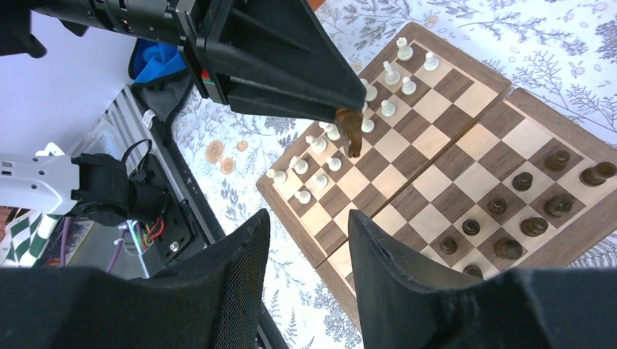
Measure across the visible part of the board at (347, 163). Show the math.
Physical span ≈ 28.6 cm
Opposite edges: (284, 225), (463, 52)
Span in pixels = √((463 - 284)² + (225 - 52)²) = 249 px
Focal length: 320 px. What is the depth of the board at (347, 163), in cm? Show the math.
Depth = focal length · physical span / span in pixels = 320 · 28.6 / 249 = 36.8 cm
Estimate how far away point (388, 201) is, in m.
0.345
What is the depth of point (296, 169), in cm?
39.2
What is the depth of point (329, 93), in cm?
16.3
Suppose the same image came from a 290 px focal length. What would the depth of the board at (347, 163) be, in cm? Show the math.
Depth = focal length · physical span / span in pixels = 290 · 28.6 / 249 = 33.3 cm
